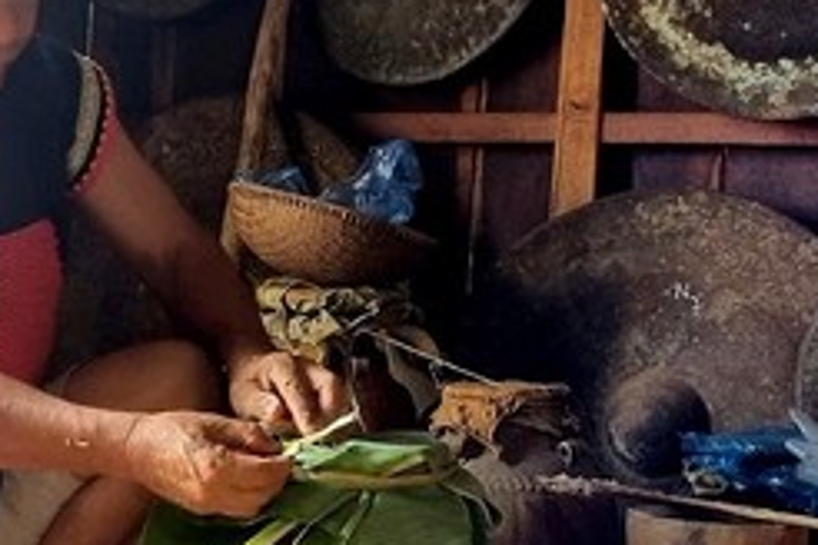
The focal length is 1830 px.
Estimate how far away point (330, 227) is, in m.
3.291
